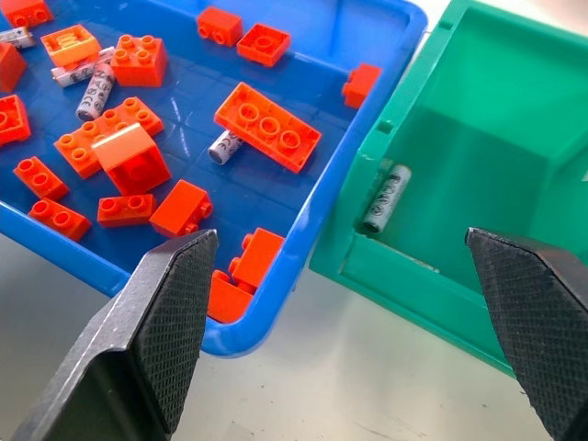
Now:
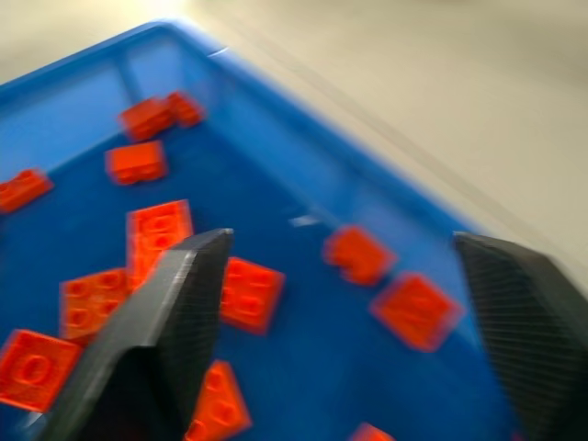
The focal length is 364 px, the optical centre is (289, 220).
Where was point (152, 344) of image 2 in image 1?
on the gripper
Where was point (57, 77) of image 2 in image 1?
out of view
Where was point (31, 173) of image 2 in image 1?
out of view
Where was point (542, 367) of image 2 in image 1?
on the gripper
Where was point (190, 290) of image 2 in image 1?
on the gripper
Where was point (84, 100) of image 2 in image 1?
out of view
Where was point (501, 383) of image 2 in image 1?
on the gripper
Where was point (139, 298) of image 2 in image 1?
on the gripper
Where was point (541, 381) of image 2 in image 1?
on the gripper
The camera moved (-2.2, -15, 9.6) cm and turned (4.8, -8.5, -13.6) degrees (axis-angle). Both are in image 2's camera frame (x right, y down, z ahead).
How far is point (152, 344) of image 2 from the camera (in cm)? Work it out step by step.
Same point in image 1: it moves with the camera, so can't triangulate
Estimated depth ≈ 5.7 cm
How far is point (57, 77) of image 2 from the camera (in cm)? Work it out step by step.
Same point in image 1: out of view, so can't triangulate
Estimated depth ≈ 22.3 cm
